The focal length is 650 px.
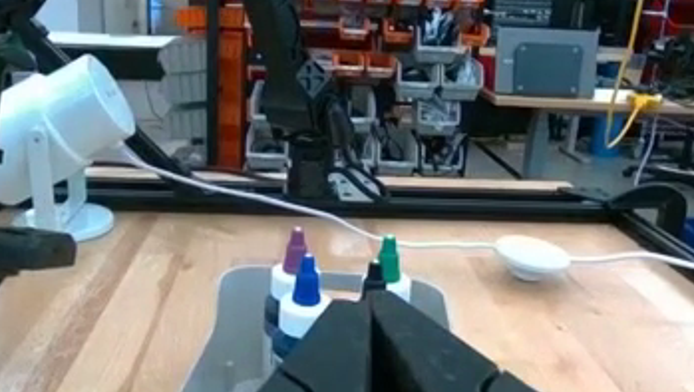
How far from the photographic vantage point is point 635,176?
135.42 inches

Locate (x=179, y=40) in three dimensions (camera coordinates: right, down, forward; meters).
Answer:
(-0.667, -0.616, 2.534)

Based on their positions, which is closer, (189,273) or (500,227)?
(189,273)

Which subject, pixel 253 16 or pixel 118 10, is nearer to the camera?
pixel 253 16

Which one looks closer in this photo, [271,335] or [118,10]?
[271,335]

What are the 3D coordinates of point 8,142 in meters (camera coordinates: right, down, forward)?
(-0.324, -0.051, 0.595)

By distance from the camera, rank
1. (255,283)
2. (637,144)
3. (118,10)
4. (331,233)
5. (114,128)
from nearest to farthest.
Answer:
(255,283) → (114,128) → (331,233) → (637,144) → (118,10)

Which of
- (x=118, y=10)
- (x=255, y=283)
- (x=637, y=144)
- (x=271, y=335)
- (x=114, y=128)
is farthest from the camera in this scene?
(x=118, y=10)

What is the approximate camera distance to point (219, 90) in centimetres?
246.8

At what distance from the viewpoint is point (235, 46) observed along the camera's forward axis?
95.37 inches

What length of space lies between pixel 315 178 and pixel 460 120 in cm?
164.4

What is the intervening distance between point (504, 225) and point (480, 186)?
134mm

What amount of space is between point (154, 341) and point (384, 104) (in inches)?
76.92

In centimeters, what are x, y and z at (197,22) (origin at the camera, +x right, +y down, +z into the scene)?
(-57.6, -66.4, 245.4)

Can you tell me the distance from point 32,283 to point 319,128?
0.34 m

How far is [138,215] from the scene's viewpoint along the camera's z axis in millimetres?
718

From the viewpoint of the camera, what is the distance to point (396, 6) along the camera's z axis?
7.175 feet

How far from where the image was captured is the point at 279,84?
2.270ft

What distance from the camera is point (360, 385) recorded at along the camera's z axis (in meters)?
0.07

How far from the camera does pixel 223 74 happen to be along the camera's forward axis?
245.2cm

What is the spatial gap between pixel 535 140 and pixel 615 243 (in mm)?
1913

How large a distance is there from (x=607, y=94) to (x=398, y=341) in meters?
2.44

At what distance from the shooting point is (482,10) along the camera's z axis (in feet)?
7.35
